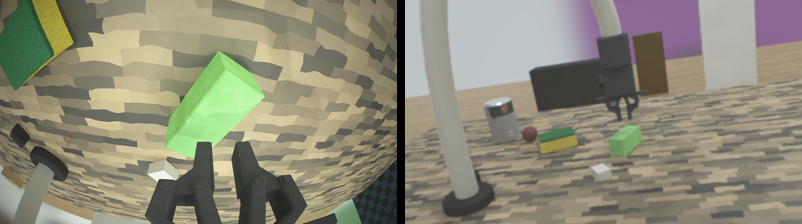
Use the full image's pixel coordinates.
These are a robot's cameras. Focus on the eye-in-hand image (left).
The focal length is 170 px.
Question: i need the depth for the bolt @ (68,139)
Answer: Its depth is about 18.3 centimeters.

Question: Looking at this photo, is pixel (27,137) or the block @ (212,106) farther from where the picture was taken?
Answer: That would be pixel (27,137).

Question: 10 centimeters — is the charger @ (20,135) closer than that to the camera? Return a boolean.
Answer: false

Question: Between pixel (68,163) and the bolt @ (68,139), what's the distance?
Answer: Estimated: 9.1 centimeters.

